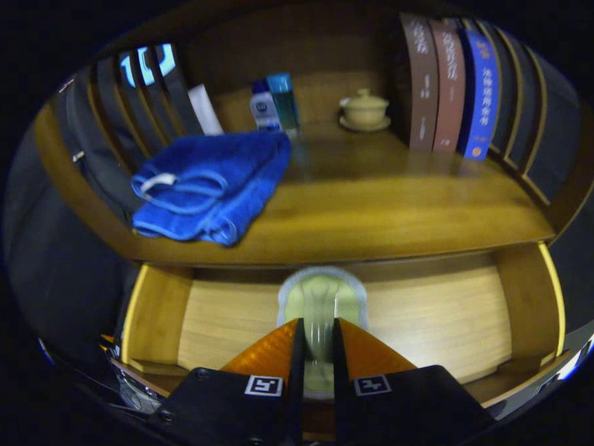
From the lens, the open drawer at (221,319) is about 0.276 m away.
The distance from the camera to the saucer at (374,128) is 0.306 m.
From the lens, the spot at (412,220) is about 0.183 m away.
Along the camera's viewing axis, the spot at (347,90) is 0.332 m out.
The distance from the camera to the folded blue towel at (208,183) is 0.209 m.
